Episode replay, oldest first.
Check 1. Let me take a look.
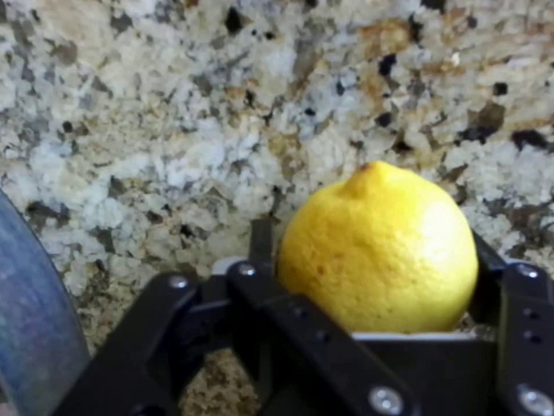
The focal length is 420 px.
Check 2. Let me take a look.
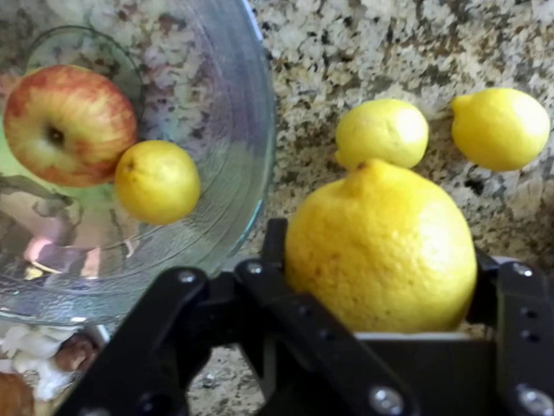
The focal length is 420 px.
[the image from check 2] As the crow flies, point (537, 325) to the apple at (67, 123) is 26.6 cm.
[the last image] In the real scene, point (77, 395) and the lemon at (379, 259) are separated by 7.7 cm, point to point.
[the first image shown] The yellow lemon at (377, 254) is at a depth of 11.7 cm.
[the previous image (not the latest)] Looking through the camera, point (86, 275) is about 19.7 cm away.
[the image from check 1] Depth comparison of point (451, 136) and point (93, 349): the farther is point (93, 349).
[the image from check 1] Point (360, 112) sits 15.9 cm from the camera.
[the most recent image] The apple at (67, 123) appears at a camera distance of 26.4 cm.
